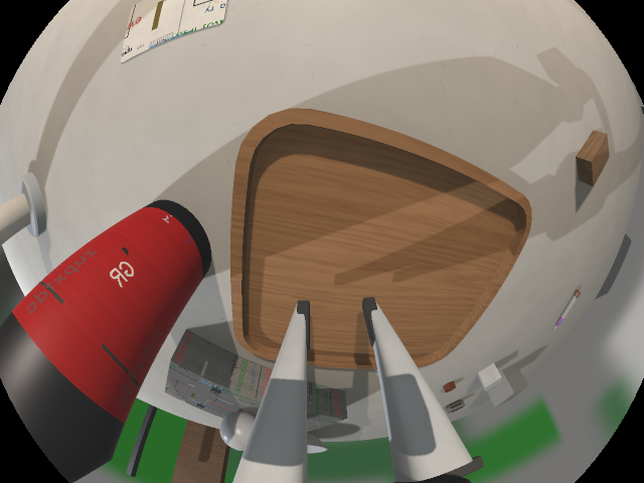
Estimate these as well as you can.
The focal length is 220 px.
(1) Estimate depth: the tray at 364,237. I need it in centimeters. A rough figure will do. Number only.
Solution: 13
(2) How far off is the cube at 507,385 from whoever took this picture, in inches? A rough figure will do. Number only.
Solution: 9
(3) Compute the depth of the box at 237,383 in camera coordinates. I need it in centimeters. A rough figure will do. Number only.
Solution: 16
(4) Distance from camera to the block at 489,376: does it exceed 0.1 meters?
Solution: Yes.
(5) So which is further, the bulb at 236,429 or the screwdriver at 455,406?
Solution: screwdriver
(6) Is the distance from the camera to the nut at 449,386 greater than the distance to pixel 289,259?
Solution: Yes.
